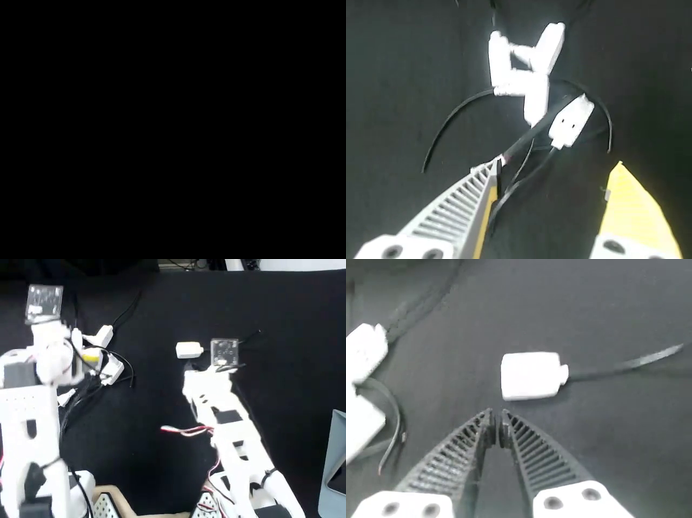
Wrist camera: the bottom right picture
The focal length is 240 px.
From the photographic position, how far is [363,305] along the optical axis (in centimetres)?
33.0

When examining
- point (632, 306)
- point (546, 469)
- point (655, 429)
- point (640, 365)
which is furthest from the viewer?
point (632, 306)

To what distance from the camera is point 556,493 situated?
0.254ft

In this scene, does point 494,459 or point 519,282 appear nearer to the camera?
point 494,459

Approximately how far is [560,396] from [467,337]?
121mm

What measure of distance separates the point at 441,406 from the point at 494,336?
0.09 meters

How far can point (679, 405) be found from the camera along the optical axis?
0.610ft

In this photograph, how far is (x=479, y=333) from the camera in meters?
0.26

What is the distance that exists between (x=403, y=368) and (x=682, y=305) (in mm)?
280

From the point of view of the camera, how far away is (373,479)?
0.21m

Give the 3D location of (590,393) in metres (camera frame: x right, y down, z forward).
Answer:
(0.062, 0.007, 0.204)

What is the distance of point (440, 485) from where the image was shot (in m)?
0.08

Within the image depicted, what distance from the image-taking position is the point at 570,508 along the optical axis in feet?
0.24

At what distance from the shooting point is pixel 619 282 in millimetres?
257

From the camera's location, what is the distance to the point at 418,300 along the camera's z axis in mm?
311

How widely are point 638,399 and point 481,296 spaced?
20.4cm

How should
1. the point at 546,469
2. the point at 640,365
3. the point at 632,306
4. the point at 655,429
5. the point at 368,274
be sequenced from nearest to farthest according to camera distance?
the point at 546,469
the point at 655,429
the point at 640,365
the point at 632,306
the point at 368,274

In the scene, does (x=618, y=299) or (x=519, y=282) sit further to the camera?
(x=519, y=282)

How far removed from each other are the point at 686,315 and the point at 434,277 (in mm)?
294

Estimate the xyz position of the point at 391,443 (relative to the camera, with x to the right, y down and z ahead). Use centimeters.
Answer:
(-11.1, 5.2, 22.0)

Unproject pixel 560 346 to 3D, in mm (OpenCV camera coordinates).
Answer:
(42, -37, 233)

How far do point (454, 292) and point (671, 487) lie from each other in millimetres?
291
